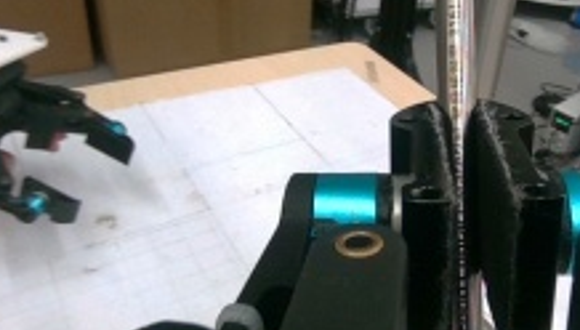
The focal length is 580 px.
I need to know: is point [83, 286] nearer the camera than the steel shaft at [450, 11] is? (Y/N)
N
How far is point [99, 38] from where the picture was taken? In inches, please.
83.9 in
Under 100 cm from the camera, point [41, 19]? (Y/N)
N
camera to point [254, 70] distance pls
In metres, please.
0.784 m
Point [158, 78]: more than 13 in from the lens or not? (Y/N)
Y
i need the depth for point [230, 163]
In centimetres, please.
58.5 cm
